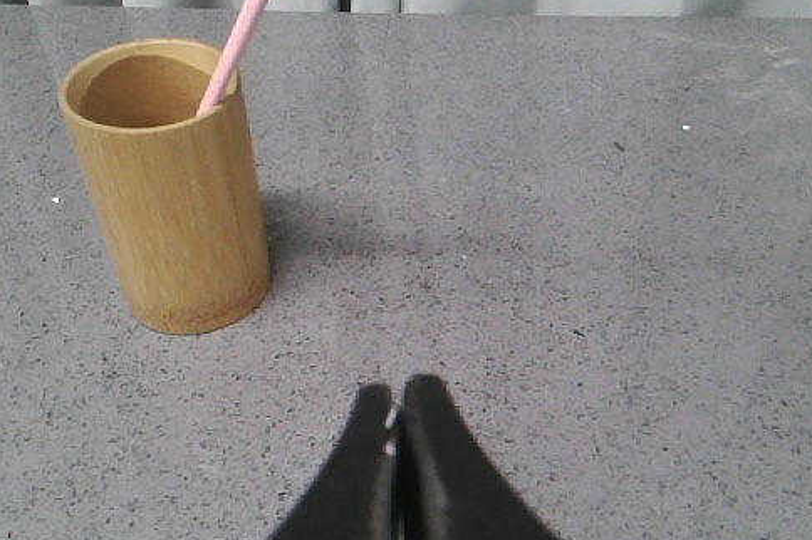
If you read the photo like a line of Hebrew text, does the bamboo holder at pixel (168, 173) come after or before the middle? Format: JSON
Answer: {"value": "after"}
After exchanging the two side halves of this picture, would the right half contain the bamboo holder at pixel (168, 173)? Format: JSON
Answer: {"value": "yes"}
